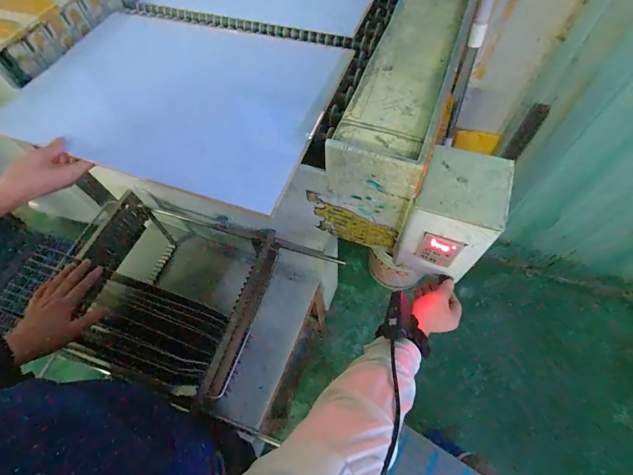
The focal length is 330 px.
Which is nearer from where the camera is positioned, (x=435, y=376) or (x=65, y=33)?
(x=65, y=33)

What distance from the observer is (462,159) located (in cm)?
51.0

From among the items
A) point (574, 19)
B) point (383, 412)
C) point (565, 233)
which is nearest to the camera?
point (383, 412)

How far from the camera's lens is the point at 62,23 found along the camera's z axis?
2.358 ft

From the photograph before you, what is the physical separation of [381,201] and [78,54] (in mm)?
754

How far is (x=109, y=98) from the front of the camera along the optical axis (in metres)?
0.759

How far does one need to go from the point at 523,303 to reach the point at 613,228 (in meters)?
0.439

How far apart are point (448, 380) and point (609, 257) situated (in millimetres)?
791

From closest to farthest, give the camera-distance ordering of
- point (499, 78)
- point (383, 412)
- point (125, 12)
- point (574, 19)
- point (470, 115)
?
point (383, 412)
point (574, 19)
point (125, 12)
point (499, 78)
point (470, 115)

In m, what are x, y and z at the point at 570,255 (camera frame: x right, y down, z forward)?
(1.048, 0.072, 1.345)

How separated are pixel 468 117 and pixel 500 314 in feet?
2.972

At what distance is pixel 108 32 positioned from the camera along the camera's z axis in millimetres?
752

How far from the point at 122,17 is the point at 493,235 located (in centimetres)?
94.3

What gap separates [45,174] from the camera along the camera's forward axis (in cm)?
53.5

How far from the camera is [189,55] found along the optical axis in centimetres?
75.0

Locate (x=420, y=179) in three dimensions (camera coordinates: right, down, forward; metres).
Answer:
(0.145, -0.081, 0.455)

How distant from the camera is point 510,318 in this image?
1408 mm

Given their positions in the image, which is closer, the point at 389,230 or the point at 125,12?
the point at 389,230

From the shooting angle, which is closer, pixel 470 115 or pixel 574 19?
pixel 574 19

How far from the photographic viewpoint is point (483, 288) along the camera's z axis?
154.9cm

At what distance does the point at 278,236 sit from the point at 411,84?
0.449 metres

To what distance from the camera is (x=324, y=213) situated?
62.6 centimetres

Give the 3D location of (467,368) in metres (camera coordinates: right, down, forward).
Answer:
(0.616, 0.534, 1.328)
